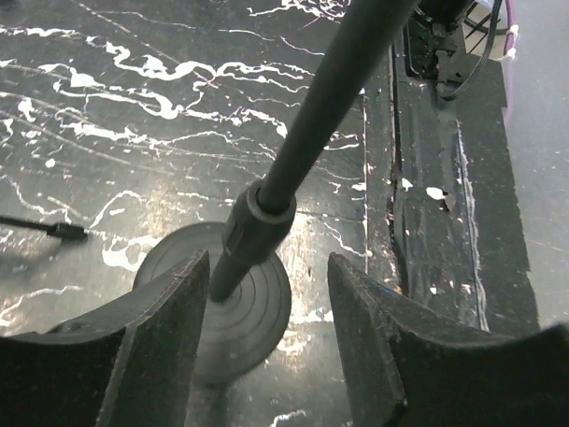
* **measured distance the surface at 119,420 to the surface at 546,344 (centimetres):** 7.1
* **depth reading for the surface at 119,420 (centimetres):** 6.8
* **viewer distance to the surface at 103,131 (centimetres):** 29.2
* **estimated depth of the surface at 280,204 (centimetres):** 12.9
* **the surface at 167,398 range from camera (centimetres):** 9.3
* **camera range to the surface at 135,381 (centimetres):** 7.0
